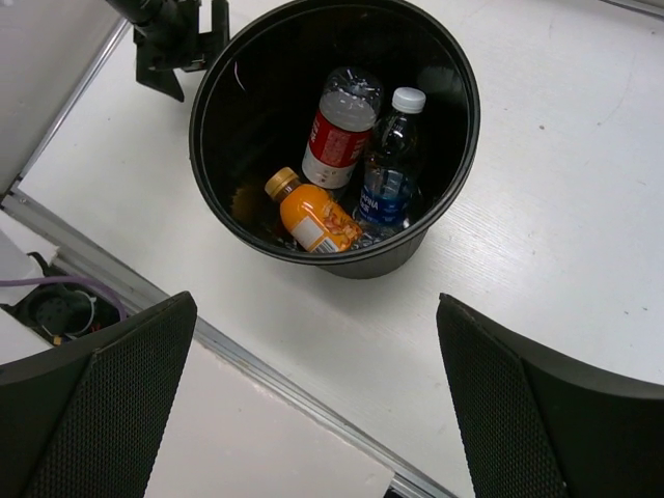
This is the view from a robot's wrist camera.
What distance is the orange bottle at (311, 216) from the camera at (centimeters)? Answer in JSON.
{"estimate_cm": 46.6}
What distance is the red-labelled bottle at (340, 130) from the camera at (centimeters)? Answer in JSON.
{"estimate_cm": 42.5}
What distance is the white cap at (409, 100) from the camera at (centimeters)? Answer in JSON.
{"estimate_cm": 38.5}
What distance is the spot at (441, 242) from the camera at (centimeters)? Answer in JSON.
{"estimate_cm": 55.2}
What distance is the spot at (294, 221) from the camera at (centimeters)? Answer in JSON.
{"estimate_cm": 47.5}
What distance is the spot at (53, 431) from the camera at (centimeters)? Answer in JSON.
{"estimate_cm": 7.5}
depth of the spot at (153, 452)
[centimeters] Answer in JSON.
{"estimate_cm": 11.7}
